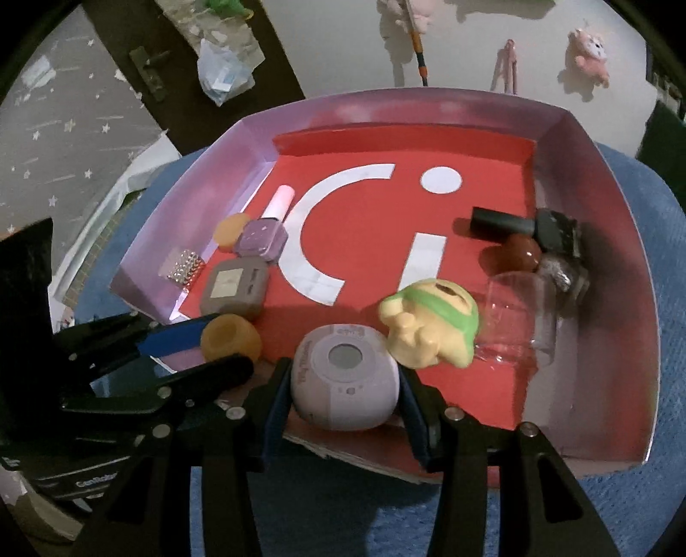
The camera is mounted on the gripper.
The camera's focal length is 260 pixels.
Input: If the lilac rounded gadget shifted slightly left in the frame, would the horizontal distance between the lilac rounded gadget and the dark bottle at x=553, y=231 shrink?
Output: no
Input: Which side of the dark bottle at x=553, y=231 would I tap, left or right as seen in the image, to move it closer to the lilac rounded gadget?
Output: right
